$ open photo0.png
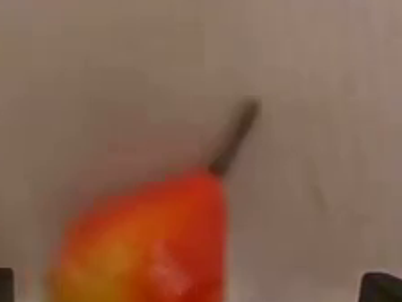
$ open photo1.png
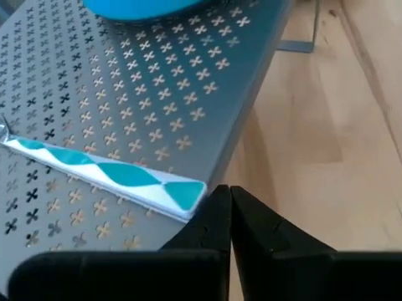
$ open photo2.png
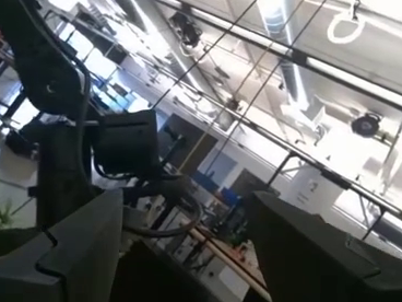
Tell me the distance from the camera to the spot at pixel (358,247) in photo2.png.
Its depth is about 7.3cm.
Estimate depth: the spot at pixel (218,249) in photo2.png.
The spot at pixel (218,249) in photo2.png sits about 259.8cm away.
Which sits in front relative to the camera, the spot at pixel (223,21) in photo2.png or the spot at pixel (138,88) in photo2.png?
The spot at pixel (223,21) in photo2.png sits closer.
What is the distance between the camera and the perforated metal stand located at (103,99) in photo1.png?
The depth is 15.0cm.
